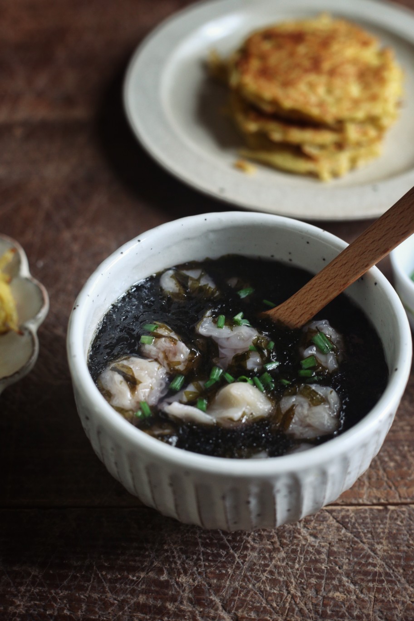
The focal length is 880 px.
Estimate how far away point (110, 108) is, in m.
0.562
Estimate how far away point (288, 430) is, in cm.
32.4
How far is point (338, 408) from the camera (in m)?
0.327
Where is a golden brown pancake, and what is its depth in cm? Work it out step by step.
Location: (312, 96)
Opposite edges: (211, 73), (397, 105)
Size in pixels = √((397 - 211)² + (105 - 73)²) = 189 px
Physical size ≈ 11.1 cm
Distance = focal length × physical size / size in pixels = 880 × 11.1 / 189 = 51.7 cm
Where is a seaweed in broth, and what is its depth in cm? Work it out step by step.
Location: (252, 372)
Opposite edges: (93, 342), (386, 380)
Size in pixels = √((386 - 93)² + (380 - 342)²) = 295 px
Physical size ≈ 11.4 cm
Distance = focal length × physical size / size in pixels = 880 × 11.4 / 295 = 34.0 cm
